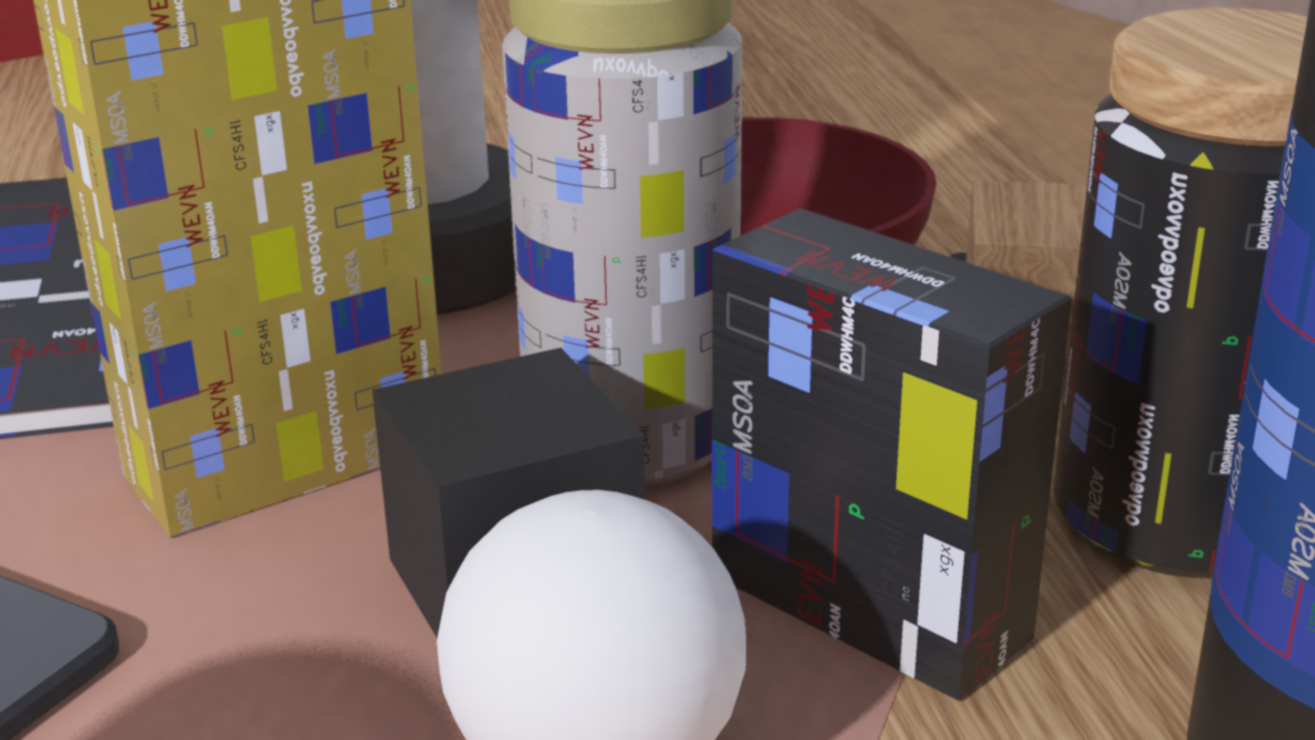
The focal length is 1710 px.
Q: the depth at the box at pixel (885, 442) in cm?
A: 39.0cm
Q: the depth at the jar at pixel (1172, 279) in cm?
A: 40.8cm
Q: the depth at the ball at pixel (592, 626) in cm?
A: 33.9cm
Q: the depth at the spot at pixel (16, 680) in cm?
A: 40.4cm
